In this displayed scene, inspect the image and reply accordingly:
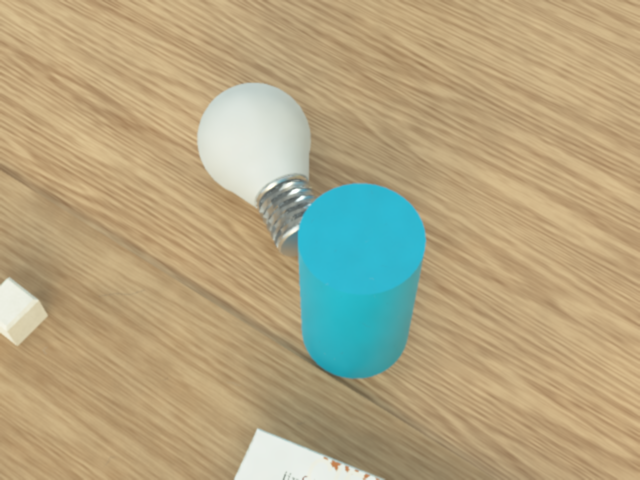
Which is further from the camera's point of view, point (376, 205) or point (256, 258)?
point (256, 258)

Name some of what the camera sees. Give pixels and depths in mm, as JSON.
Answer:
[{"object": "cylinder", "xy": [358, 278], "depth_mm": 335}, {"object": "cube", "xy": [18, 311], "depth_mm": 394}]

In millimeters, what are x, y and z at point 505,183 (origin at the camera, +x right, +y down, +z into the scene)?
(87, -27, 449)

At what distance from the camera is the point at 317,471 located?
0.356 meters

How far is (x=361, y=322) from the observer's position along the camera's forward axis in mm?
352

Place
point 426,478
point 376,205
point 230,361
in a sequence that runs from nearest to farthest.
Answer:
point 376,205 → point 426,478 → point 230,361

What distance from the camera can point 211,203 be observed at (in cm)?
44.4

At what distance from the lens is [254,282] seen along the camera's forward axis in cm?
42.3

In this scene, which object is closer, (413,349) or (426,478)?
(426,478)

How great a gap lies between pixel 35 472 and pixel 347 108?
221 millimetres

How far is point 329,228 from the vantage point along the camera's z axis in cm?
34.5

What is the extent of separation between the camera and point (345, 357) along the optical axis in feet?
1.253

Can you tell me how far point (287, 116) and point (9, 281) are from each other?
0.447ft

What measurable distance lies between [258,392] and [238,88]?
132mm

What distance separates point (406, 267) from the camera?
0.337 metres

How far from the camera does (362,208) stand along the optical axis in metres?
0.349

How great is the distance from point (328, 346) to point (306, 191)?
7.0cm

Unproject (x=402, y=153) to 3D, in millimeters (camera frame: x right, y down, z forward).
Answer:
(39, -41, 457)
